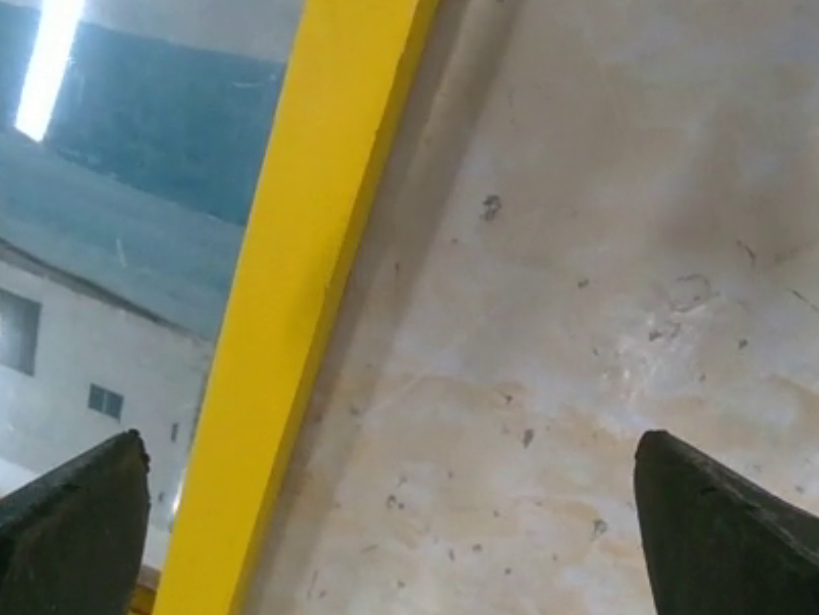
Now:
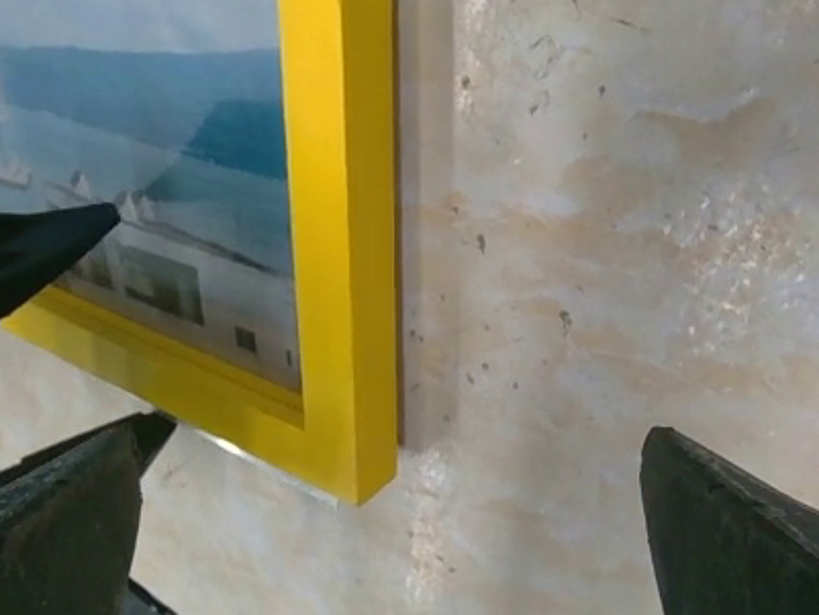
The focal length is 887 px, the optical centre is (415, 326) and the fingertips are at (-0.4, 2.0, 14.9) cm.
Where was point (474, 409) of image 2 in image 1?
[443, 582]
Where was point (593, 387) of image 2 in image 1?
[601, 590]
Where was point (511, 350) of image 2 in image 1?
[518, 540]
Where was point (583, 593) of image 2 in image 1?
out of view
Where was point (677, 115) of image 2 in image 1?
[811, 390]
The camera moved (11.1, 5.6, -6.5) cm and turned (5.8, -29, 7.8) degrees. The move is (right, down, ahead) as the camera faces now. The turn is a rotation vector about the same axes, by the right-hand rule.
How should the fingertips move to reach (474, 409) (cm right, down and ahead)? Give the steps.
Same point in image 1: (443, 582)
Lens distortion: small
With the camera's turn undone = (443, 582) rotated by (-5.8, 29, -7.8) degrees = (1008, 698)
Parallax in x = 1008 - 474 = 534 px
Pixels from centre = 1008 - 415 = 593 px
Depth = (focal length * move right - pixels from centre * move ahead) / parallax = (887 * 11.1 - 593 * (-6.5)) / 534 = (9845.7 - (-3854.5)) / 534 = 13700.2 / 534 = 25.7 cm
Right of the camera = (x - centre x) * depth / focal length = (474 - 415) * 25.7 / 887 = 1.7 cm
Down from the camera = (y - centre y) * depth / focal length = (409 - 326) * 25.7 / 887 = 2.4 cm
From the fingertips = (right, down, depth) - fingertips = (1.7, 2.4, 25.7) - (-0.4, 2.0, 14.9) = (2.1, 0.4, 10.8) cm
Is that point where the fingertips would close? no
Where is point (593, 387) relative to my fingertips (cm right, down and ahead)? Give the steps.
Same point in image 1: (601, 590)
Lens distortion: small
With the camera's turn undone = (601, 590) rotated by (-5.8, 29, -7.8) degrees = (1266, 719)
Parallax in x = 1266 - 593 = 673 px
Pixels from centre = 1266 - 415 = 851 px
Depth = (focal length * move right - pixels from centre * move ahead) / parallax = (887 * 11.1 - 851 * (-6.5)) / 673 = (9845.7 - (-5531.5)) / 673 = 15377.2 / 673 = 22.8 cm
Right of the camera = (x - centre x) * depth / focal length = (593 - 415) * 22.8 / 887 = 4.6 cm
Down from the camera = (y - centre y) * depth / focal length = (387 - 326) * 22.8 / 887 = 1.6 cm
From the fingertips = (right, down, depth) - fingertips = (4.6, 1.6, 22.8) - (-0.4, 2.0, 14.9) = (5.0, -0.4, 7.9) cm
Is that point where the fingertips would close? no
